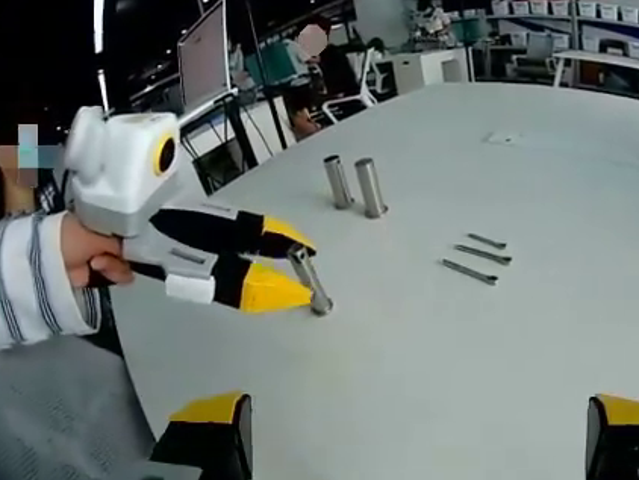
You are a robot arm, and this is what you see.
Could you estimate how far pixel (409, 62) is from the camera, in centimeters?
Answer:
298.9 cm
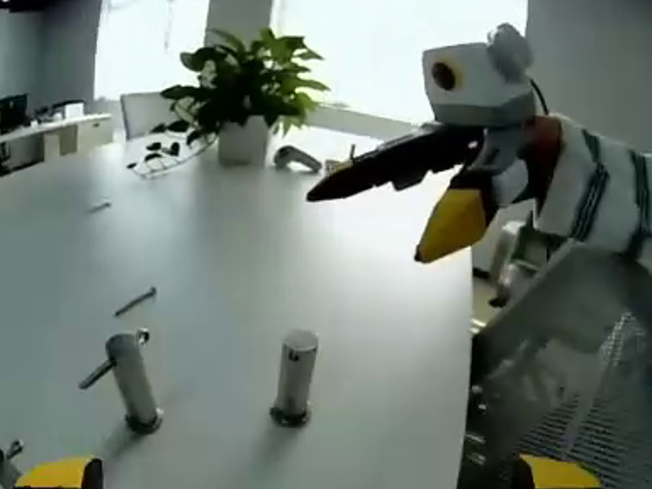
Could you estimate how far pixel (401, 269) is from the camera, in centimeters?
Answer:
45.3 cm
